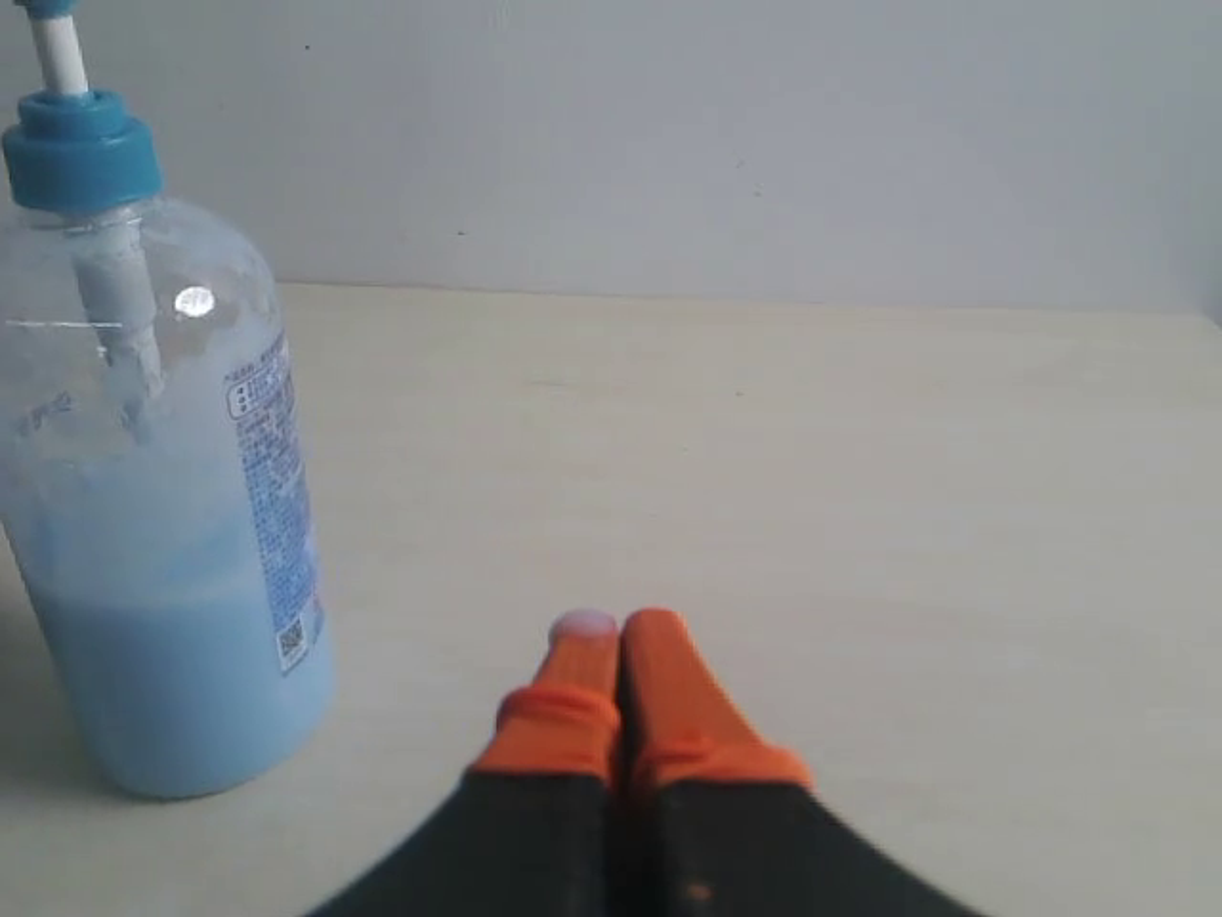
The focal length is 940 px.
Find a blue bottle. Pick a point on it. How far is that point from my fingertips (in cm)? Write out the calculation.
Where the fingertips would meet: at (620, 686), depth ≈ 12.0 cm
Blue bottle: at (155, 501), depth ≈ 26.1 cm
Forward = object depth − fingertip depth = 26.1 − 12.0 = 14.1 cm
Right of the fingertips ≈ -12.6 cm
Down from the fingertips ≈ -1.2 cm
Straight-line distance = √(forward² + right² + down²) = √(14.1² + (-12.6)² + (-1.2)²) = 18.9 cm
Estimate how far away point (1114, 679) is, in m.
0.39
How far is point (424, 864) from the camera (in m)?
0.07
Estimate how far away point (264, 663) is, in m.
0.31
